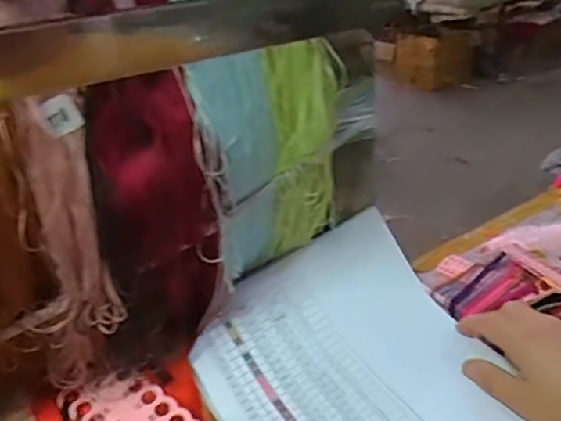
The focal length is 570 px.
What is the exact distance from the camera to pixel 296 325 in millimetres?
487

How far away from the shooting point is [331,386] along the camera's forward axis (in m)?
0.448

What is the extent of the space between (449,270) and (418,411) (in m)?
1.111

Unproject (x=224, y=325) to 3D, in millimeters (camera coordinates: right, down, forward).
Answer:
(-47, 97, 479)

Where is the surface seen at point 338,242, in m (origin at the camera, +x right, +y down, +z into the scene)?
(0.053, 0.030, 0.525)

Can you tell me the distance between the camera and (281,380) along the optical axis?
45.7cm

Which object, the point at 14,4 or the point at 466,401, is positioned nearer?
the point at 14,4

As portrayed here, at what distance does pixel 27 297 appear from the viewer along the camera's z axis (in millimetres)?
359

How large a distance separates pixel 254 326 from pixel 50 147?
22.9cm

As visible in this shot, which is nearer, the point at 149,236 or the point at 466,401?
the point at 149,236

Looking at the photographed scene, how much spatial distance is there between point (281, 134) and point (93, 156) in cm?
14.2

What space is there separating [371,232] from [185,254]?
0.634ft

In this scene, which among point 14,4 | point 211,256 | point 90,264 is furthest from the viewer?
point 211,256

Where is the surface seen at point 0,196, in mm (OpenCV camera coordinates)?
(-166, -9, 336)

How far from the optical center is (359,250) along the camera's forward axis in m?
0.523

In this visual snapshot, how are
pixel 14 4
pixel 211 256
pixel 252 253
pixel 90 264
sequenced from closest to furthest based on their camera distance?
pixel 14 4 → pixel 90 264 → pixel 211 256 → pixel 252 253

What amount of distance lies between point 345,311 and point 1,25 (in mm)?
339

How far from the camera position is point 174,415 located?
0.418 meters

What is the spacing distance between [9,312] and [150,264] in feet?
0.303

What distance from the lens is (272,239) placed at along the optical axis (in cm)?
48.5

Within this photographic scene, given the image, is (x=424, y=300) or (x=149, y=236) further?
(x=424, y=300)

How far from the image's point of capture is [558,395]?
0.384m

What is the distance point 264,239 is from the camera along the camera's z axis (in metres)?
0.478
